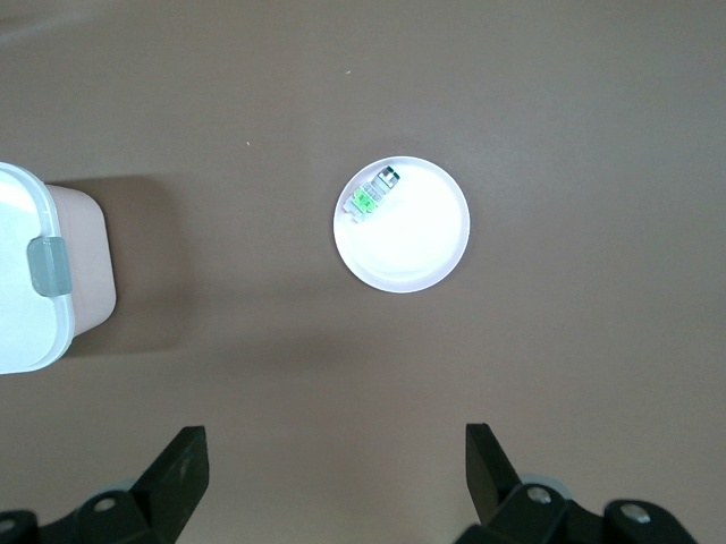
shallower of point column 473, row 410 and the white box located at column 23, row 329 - the white box located at column 23, row 329
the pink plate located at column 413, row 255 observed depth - 24.2 in
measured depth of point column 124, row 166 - 24.3 in
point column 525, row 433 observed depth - 25.4 in
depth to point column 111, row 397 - 26.0 in
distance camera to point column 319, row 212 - 24.2 in
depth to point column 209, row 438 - 26.1 in
